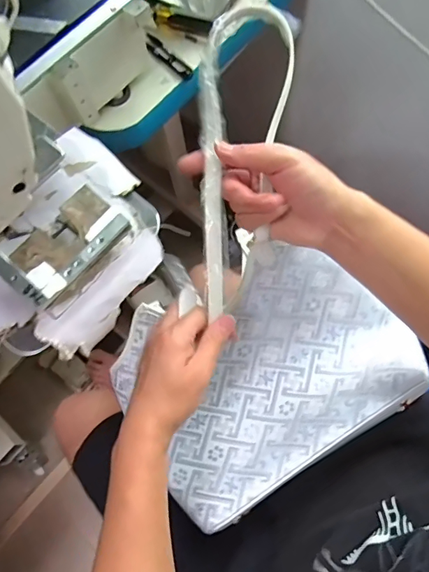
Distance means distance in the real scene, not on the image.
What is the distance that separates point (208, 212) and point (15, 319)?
0.191 metres

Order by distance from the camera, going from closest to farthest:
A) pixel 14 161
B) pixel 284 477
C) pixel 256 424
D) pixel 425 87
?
pixel 14 161
pixel 284 477
pixel 256 424
pixel 425 87

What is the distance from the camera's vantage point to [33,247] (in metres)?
0.357

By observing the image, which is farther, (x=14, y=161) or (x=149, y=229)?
(x=149, y=229)

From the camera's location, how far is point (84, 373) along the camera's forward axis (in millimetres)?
1142

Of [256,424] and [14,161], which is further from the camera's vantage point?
[256,424]

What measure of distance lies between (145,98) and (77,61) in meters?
0.137

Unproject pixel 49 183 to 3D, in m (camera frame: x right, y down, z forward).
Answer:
(-0.152, -0.094, 0.400)

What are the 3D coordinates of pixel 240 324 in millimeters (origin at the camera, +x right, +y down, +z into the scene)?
(30, 44, 497)

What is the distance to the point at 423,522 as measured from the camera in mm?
328

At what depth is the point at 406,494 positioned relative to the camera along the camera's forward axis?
352 mm

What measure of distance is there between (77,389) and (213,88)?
0.942m

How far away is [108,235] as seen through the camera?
351 millimetres

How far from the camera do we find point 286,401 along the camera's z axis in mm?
496

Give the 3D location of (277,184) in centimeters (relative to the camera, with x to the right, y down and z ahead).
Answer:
(5.6, -9.1, 39.2)

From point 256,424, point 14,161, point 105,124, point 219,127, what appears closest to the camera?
point 14,161

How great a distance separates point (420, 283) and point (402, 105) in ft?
1.739

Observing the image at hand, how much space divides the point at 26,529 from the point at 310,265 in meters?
1.048

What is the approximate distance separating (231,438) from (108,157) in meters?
0.328

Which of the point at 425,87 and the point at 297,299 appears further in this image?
the point at 425,87

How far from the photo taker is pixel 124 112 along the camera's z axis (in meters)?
0.576

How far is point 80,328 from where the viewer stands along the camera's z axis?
35.6 centimetres

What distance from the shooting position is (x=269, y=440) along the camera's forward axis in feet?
1.558
